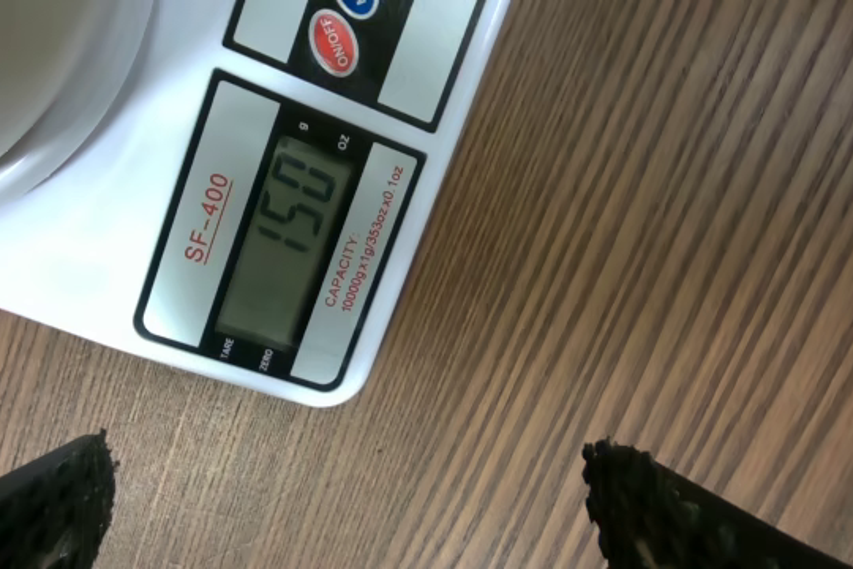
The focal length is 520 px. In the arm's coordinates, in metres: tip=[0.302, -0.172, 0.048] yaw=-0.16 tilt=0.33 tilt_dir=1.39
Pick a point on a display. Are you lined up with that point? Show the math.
Display: at (291, 237)
Going straight down, the gripper lands at: (359, 389)
Offset right in the picture ≈ -0.018 m
Offset up in the picture ≈ 0.041 m
Picture right, in the arm's axes = (cos(yaw), sin(yaw)) = (cos(-0.16), sin(-0.16)) = (0.987, -0.159)
Picture up, in the arm's axes = (-sin(yaw), cos(yaw)) = (0.159, 0.987)
Move = offset right × picture right + offset up × picture up = -0.018 × (0.987, -0.159) + 0.041 × (0.159, 0.987) = (-0.011, 0.043) m
Target = tip + move = (0.302, -0.172) + (-0.011, 0.043) = (0.291, -0.129) m
Distance to move = √((-0.011)² + 0.043²) = 0.044 m
Lined up (within 0.02 m)? 0.044 ≥ 0.02, so no
